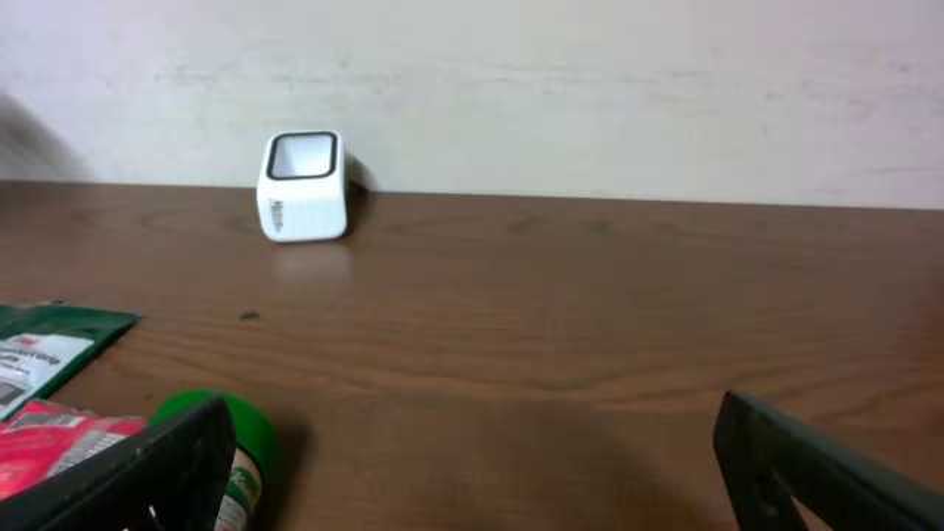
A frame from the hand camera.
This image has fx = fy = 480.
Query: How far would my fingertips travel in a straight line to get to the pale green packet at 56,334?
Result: The fingertips are 415 mm from the pale green packet at 56,334.
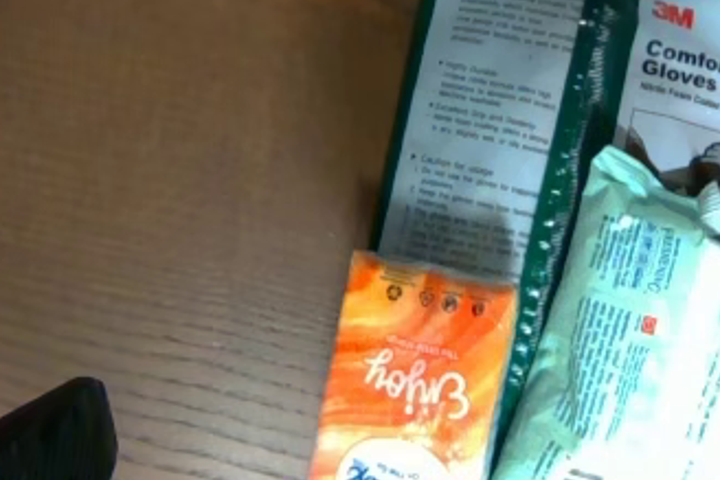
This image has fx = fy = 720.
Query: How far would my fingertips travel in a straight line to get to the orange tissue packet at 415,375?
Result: The fingertips are 109 mm from the orange tissue packet at 415,375.
